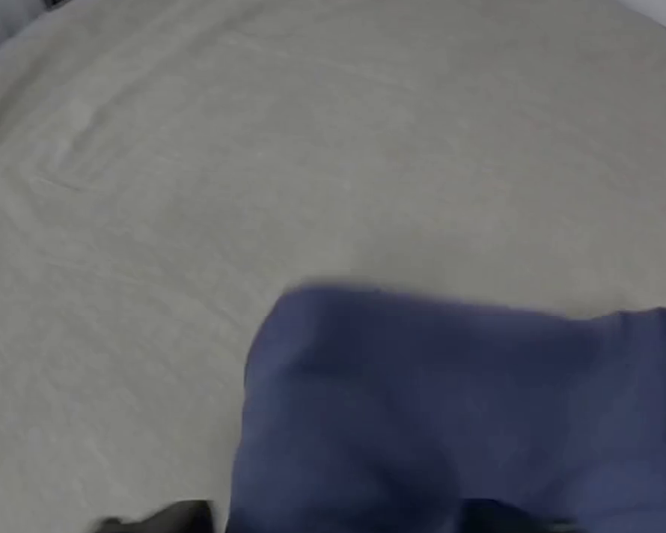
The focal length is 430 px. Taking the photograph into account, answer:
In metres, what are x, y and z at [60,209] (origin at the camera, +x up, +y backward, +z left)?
(0.041, -0.233, 0.172)

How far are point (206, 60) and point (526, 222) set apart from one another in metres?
0.278

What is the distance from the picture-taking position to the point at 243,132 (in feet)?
0.883

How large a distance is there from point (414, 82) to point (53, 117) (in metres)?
0.292

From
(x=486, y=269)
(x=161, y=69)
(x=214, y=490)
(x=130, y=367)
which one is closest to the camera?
(x=214, y=490)

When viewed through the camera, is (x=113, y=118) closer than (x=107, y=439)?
No

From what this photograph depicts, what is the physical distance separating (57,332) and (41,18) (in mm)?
513

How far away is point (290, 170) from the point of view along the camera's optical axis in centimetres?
25.2

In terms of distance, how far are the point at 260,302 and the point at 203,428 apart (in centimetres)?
6.5

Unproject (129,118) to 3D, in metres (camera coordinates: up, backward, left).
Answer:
(0.112, -0.281, 0.149)

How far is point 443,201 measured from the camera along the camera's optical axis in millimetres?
243

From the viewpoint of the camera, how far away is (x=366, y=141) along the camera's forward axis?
0.269m

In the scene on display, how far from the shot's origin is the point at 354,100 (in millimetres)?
293

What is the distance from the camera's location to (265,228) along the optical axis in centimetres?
22.6

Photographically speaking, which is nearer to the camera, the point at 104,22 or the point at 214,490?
the point at 214,490

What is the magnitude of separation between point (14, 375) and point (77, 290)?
0.187ft

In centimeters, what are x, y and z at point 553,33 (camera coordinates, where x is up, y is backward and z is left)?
(28.3, -41.3, -25.5)

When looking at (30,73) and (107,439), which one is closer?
(107,439)

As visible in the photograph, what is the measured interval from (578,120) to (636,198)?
87 mm

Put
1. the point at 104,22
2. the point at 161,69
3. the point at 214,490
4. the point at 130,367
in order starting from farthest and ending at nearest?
the point at 104,22, the point at 161,69, the point at 130,367, the point at 214,490

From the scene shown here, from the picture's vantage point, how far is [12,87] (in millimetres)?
326

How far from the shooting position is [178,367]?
0.592ft

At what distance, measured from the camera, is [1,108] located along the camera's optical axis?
1.011ft
